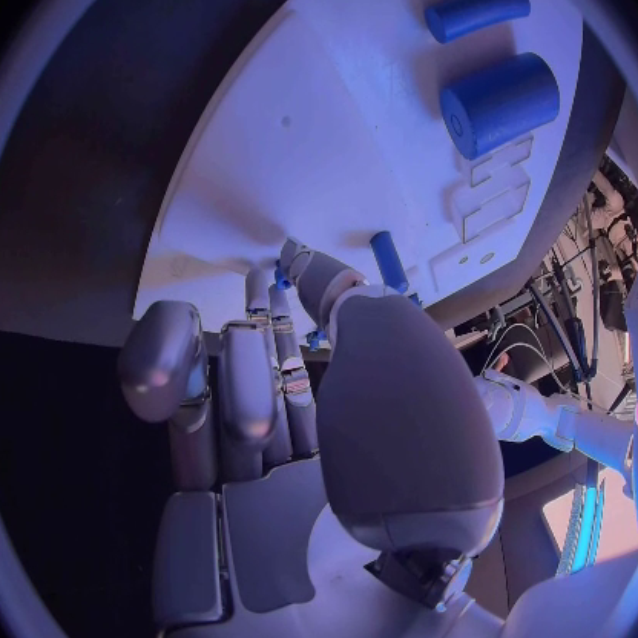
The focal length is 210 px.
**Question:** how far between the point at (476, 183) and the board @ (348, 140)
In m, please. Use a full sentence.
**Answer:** Measured point to point, the point at (476, 183) and the board @ (348, 140) are 0.10 m apart.

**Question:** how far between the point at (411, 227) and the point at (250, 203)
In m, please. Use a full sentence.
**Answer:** Measured point to point, the point at (411, 227) and the point at (250, 203) are 0.13 m apart.

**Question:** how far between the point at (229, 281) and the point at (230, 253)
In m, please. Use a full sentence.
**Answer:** Measured point to point, the point at (229, 281) and the point at (230, 253) are 0.05 m apart.

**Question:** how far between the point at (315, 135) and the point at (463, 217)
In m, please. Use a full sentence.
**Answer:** Measured point to point, the point at (315, 135) and the point at (463, 217) are 0.12 m apart.

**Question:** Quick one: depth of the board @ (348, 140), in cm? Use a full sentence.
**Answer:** Seen from the camera, the board @ (348, 140) lies at a depth of 9 cm.

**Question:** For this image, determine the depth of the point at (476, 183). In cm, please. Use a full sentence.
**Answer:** The point at (476, 183) sits 11 cm from the camera.

